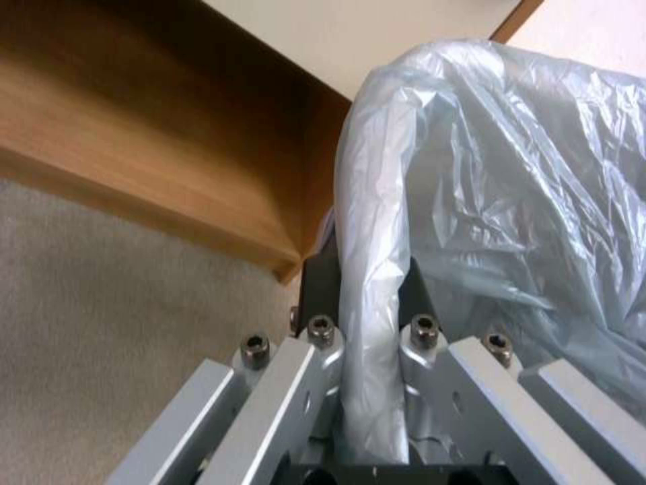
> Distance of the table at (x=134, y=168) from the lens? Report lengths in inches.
Roughly 15.0 in.
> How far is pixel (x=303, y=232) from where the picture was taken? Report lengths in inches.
Roughly 18.8 in from the viewpoint.
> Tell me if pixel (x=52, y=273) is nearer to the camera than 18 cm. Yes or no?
no
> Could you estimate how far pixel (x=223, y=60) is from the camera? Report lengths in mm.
Roughly 523 mm from the viewpoint.
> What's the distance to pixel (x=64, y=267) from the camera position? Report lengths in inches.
14.5 in from the camera.
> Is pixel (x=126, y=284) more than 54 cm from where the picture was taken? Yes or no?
no
